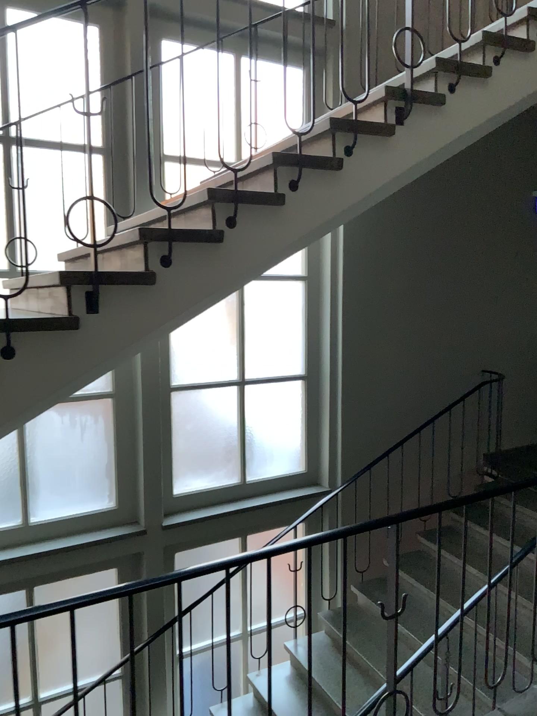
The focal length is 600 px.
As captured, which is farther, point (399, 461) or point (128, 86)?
point (399, 461)

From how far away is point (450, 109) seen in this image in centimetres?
296

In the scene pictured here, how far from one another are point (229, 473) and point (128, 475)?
90 cm

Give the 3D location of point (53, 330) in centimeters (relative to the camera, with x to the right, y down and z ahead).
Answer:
(-77, -7, 214)

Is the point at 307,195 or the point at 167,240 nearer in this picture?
the point at 167,240

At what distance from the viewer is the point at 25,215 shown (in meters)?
3.66

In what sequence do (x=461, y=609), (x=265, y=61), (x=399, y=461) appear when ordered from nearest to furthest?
(x=461, y=609) < (x=265, y=61) < (x=399, y=461)

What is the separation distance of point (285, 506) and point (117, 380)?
1.75 metres

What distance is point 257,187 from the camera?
8.17 ft

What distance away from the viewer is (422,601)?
419cm

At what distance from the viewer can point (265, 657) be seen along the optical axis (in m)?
1.86

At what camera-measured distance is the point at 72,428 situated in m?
4.17

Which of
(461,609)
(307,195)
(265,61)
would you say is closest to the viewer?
(461,609)

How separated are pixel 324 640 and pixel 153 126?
3.90 metres

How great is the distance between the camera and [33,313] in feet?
6.92

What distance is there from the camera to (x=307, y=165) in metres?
2.61

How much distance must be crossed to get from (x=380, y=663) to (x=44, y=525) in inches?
97.7

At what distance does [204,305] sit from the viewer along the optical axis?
247cm

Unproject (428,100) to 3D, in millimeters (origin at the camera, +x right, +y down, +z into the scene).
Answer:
(781, -1213, 2896)

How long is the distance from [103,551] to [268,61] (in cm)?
387

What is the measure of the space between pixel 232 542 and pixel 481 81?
3.64 meters

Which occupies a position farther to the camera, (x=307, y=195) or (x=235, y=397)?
(x=235, y=397)

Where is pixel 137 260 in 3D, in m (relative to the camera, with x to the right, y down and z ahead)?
(-0.50, -0.35, 2.29)
